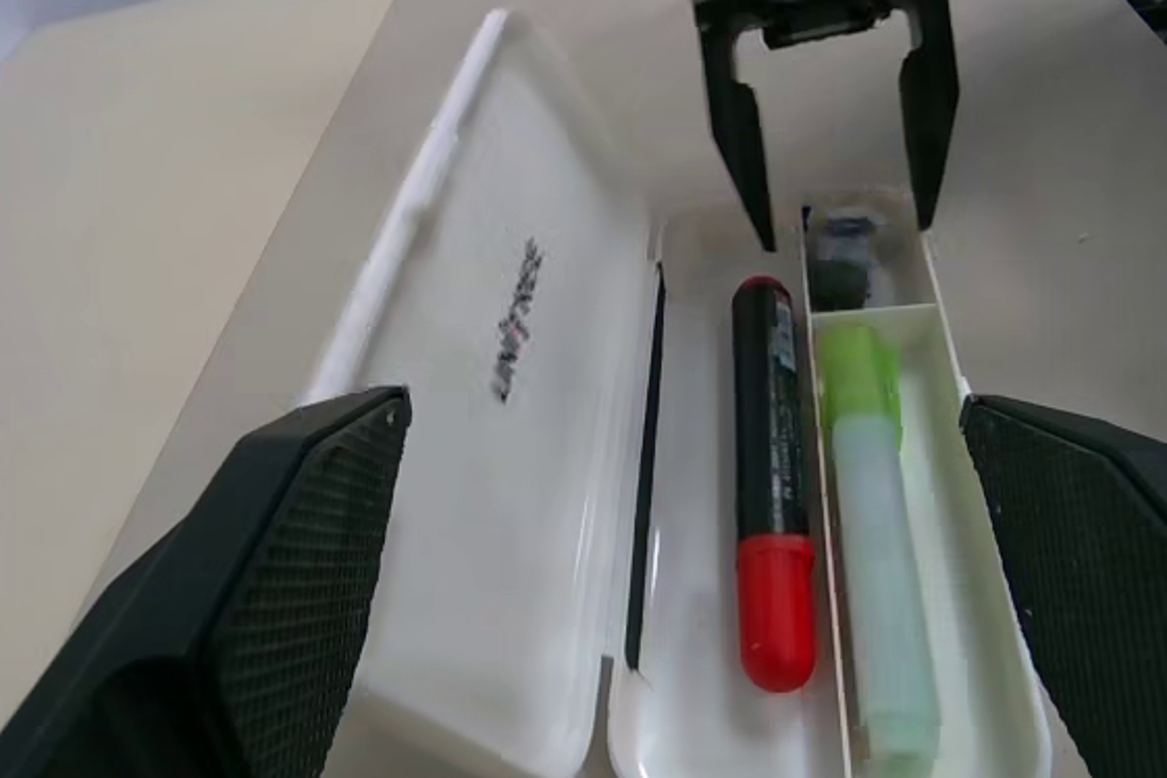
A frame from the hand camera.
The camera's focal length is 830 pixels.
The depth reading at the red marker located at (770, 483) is 207 mm.
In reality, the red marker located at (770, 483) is 18 mm wide.
